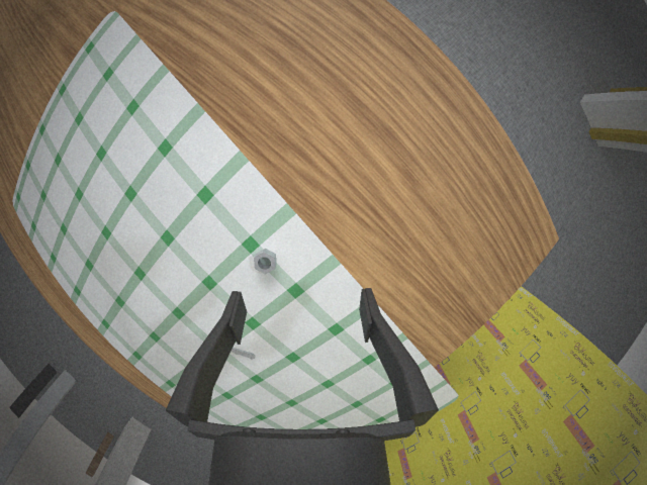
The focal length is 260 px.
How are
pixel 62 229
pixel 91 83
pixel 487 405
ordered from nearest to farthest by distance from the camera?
pixel 91 83
pixel 62 229
pixel 487 405

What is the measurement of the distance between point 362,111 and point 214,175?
11.8 cm

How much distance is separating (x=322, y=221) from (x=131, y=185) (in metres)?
0.17

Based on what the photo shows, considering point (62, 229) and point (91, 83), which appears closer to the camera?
point (91, 83)

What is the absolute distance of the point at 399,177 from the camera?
188mm

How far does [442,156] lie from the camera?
0.602 ft

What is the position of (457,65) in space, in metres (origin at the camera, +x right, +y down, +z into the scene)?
(0.537, -0.712, 0.801)

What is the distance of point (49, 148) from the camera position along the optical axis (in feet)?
0.52

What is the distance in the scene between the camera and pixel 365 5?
0.14 meters

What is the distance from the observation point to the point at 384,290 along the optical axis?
0.22 metres

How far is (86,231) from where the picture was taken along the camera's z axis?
18.9 cm

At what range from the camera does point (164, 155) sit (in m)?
0.17

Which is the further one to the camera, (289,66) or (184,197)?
(184,197)

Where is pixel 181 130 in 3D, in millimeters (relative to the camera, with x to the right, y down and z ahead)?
(-108, -85, 169)

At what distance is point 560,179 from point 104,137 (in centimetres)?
163.8

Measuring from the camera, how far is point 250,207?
0.625ft

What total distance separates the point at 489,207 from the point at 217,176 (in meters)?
0.22
